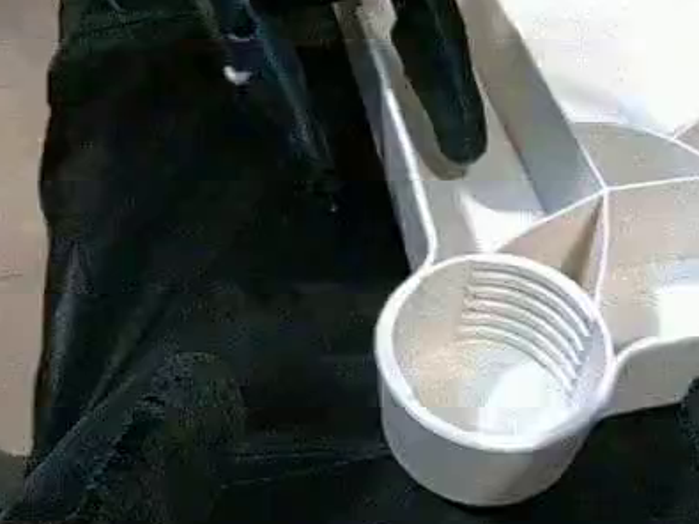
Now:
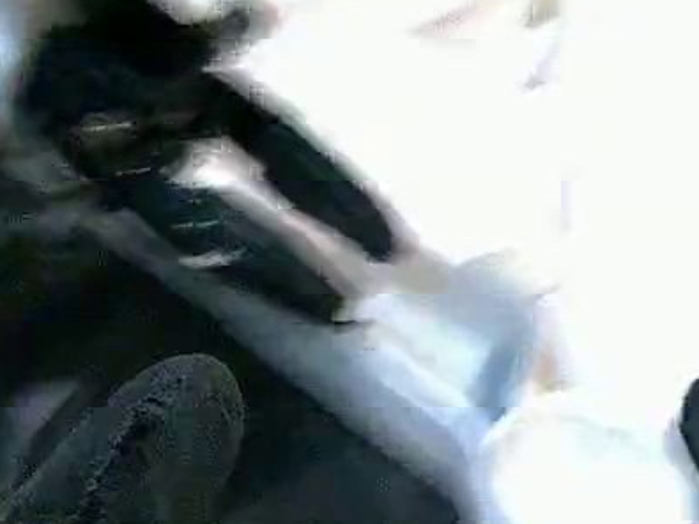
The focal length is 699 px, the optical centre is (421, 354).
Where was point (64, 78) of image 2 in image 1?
out of view
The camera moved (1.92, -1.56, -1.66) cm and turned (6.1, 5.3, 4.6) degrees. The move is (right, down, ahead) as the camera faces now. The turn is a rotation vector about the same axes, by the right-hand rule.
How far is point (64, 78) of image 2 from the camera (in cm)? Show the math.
Same point in image 1: out of view, so can't triangulate
Depth by eye ≈ 17.6 cm
